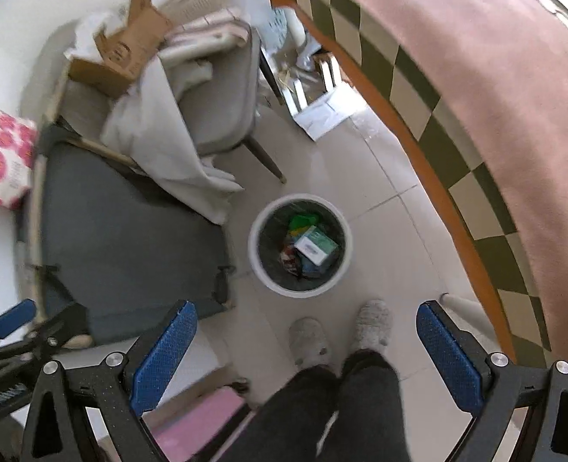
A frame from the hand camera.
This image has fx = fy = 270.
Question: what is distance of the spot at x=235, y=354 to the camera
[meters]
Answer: Approx. 0.934 meters.

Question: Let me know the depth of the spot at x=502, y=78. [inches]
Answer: Approx. 5.1 inches.

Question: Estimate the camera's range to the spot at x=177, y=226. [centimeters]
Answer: Approx. 73.2 centimeters.

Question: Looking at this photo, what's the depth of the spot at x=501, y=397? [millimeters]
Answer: Approx. 42 millimeters.

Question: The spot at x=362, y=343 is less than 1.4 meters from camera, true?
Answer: Yes.

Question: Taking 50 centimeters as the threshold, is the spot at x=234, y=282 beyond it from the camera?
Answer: Yes.

